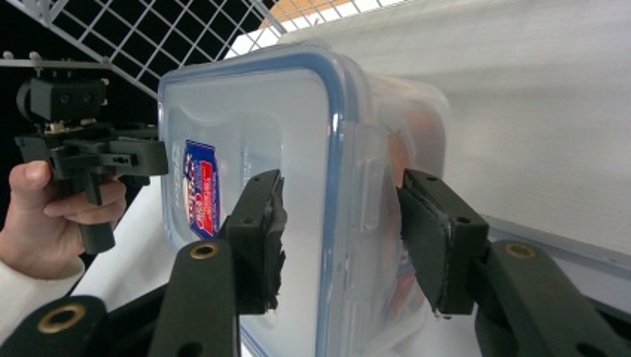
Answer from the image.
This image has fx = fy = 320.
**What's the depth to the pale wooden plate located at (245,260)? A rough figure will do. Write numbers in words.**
pale wooden plate not visible

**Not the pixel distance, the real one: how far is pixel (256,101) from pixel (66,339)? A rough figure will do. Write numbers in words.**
ninety-nine millimetres

